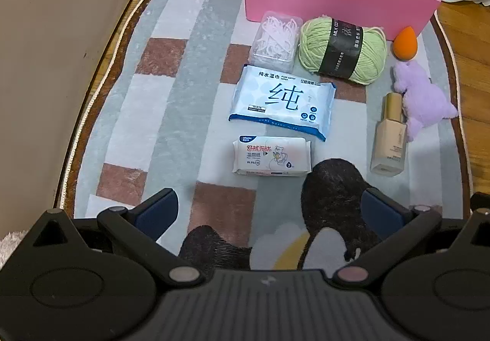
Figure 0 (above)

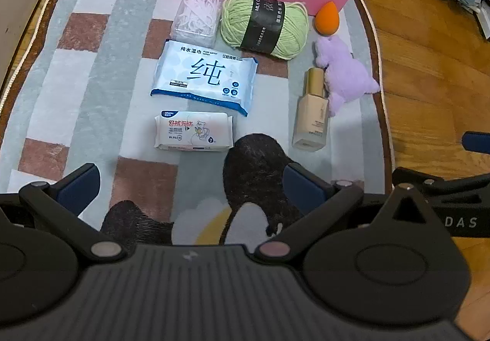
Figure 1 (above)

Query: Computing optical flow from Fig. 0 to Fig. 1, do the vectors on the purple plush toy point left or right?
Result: left
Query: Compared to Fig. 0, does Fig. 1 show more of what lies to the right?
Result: yes
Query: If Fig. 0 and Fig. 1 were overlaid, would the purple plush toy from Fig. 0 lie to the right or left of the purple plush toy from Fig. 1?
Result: right
